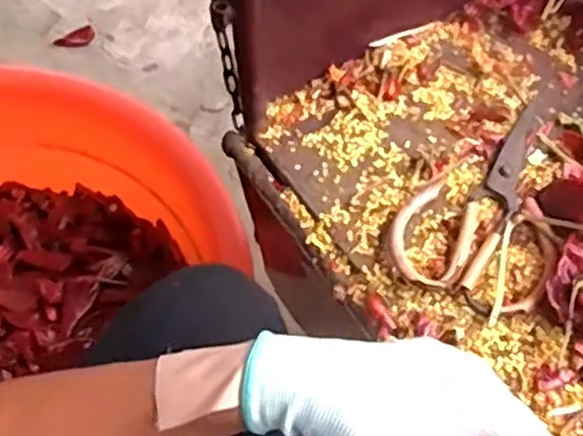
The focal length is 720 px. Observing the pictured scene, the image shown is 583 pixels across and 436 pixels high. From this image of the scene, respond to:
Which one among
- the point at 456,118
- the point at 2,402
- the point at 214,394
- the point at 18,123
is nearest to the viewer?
the point at 214,394

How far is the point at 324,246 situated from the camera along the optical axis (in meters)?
0.51

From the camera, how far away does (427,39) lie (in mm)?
616

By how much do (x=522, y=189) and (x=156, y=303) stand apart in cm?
27.9

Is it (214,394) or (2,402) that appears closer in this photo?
(214,394)

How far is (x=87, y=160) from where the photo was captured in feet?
3.08

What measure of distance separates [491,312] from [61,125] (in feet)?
2.06

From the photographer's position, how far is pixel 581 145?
0.54 meters

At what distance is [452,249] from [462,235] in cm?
1.2

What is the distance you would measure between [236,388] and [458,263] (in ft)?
0.70

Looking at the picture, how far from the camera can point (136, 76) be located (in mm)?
1158

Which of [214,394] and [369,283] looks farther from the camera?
[369,283]

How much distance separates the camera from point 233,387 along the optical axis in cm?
31.5

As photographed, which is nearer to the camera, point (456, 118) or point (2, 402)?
point (2, 402)

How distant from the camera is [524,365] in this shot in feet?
1.46

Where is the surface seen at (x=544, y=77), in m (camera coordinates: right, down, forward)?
(0.201, -0.111, 0.587)

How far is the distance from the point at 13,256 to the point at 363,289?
0.54 metres

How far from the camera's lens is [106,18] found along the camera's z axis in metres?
1.21

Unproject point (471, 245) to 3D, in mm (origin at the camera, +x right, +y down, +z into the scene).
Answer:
(123, 20, 492)

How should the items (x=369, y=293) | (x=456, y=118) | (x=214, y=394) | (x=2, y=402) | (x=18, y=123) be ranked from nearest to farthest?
(x=214, y=394) → (x=2, y=402) → (x=369, y=293) → (x=456, y=118) → (x=18, y=123)

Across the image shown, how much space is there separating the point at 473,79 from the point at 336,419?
1.206 feet

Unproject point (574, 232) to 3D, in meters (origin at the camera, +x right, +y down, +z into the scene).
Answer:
(0.187, 0.011, 0.473)

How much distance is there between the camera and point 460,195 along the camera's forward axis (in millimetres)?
525
